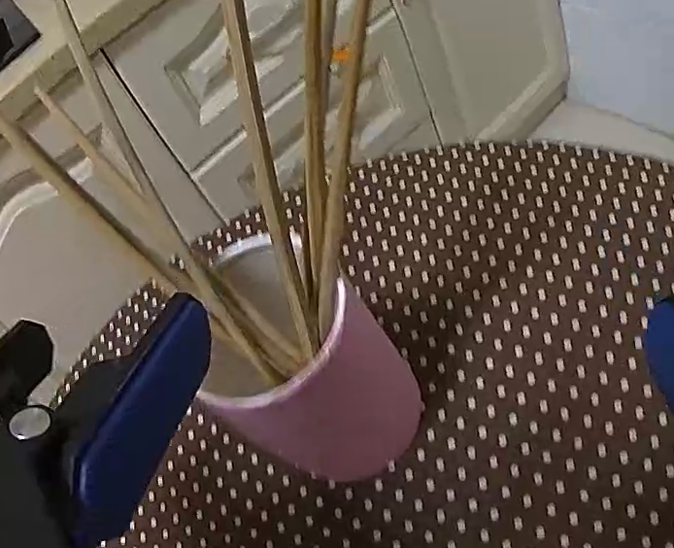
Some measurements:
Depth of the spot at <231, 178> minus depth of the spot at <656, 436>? Along the optical axis, the spot at <231, 178> is offset behind the spot at <656, 436> by 573 mm.
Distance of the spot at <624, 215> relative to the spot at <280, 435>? Measured point to point, the spot at <280, 435> and the spot at <624, 215> are 223 mm apart.
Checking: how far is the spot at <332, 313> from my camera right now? The depth of the spot at <332, 313> is 238 mm.
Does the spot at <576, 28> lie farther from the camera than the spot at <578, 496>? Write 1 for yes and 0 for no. 1
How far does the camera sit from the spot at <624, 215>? The range from the camera to the spot at <624, 215> is 313 mm.
